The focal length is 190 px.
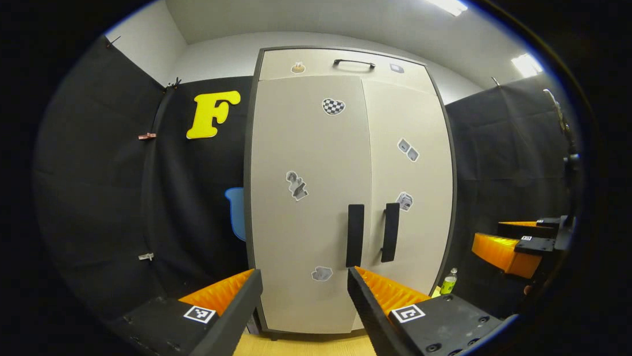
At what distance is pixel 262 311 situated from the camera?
0.344 metres

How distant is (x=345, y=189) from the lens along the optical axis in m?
0.370

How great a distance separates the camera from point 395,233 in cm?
33.2

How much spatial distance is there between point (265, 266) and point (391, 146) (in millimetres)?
414

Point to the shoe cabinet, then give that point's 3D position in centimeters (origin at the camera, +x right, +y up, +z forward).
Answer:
[348,194], at (6.7, -3.7, 36.9)

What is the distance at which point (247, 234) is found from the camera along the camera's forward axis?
37.0cm

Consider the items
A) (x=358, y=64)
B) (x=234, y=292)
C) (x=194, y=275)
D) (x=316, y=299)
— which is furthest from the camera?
(x=194, y=275)

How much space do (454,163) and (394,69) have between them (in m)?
0.335

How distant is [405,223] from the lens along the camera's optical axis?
358 millimetres

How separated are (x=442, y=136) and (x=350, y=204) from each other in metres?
0.318

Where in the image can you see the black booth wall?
[109,205]

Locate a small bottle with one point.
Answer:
(449,281)

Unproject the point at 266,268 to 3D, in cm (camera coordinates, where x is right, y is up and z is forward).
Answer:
(-10.9, -23.2, 36.0)

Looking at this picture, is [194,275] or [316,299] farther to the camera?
[194,275]

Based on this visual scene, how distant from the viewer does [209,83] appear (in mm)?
832

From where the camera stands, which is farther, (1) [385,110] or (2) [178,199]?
(2) [178,199]

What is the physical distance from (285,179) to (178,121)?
866 mm

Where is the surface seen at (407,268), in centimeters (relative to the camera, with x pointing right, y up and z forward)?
(22.0, -24.0, 34.7)

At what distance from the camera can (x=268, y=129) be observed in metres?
0.381

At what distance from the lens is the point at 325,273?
359 millimetres
